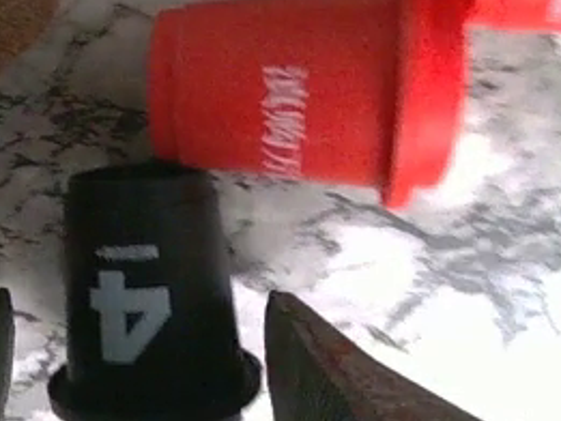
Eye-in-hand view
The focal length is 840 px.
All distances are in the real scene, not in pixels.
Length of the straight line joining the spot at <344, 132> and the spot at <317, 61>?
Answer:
0.011m
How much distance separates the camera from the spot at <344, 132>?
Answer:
0.119m
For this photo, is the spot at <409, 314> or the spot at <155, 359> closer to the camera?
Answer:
The spot at <155, 359>
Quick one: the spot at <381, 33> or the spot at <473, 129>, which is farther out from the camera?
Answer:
The spot at <473, 129>
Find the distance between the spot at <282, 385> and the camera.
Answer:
0.130m
